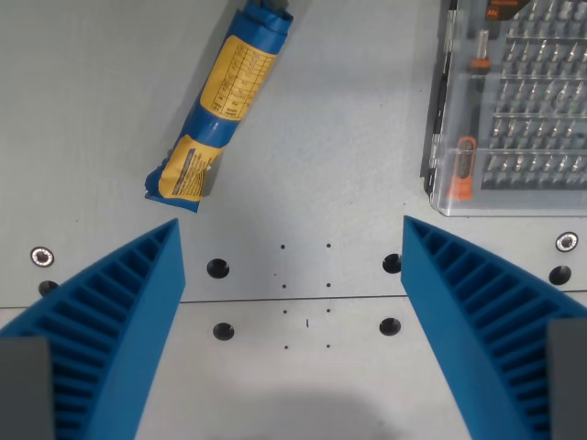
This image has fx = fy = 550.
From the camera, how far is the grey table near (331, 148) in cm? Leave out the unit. 40.5
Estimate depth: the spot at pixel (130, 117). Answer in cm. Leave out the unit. 39.1
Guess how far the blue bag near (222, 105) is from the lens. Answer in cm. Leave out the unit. 35.3
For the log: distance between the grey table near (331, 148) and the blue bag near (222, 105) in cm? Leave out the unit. 9.1
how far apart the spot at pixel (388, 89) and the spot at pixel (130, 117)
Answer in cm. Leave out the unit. 18.1
